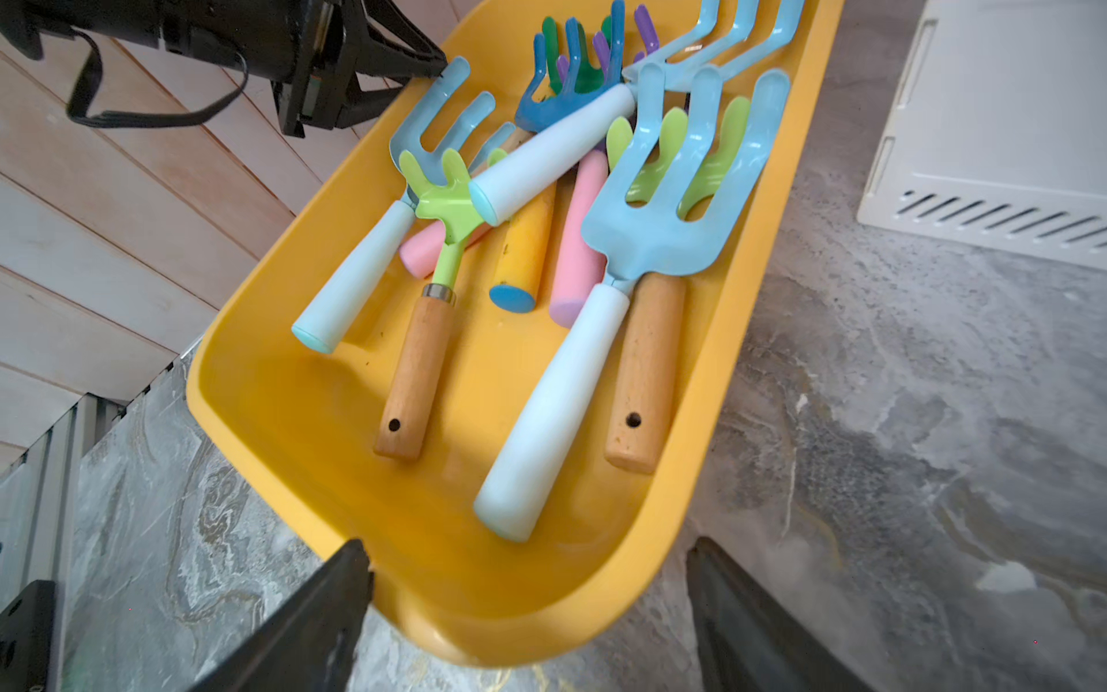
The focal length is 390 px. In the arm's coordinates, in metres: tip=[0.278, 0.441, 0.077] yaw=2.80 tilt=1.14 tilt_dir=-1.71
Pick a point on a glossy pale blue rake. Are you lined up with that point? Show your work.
Glossy pale blue rake: at (643, 239)
Spot straight below the gripper: (603, 589)
Error right in the image ≈ 0.042 m
Error up in the image ≈ 0.108 m
Image right, in the arm's axes = (cos(yaw), sin(yaw)) = (cos(2.80), sin(2.80)) = (-0.942, 0.335)
Image up, in the arm's axes = (-sin(yaw), cos(yaw)) = (-0.335, -0.942)
Move = error right × image right + error up × image up = 0.042 × (-0.942, 0.335) + 0.108 × (-0.335, -0.942) = (-0.076, -0.088) m
New position = tip + move = (0.278, 0.441) + (-0.076, -0.088) = (0.202, 0.353) m
Length of the move = √((-0.076)² + (-0.088)²) = 0.116 m
Lined up (within 0.02 m)? 0.116 ≥ 0.02, so no
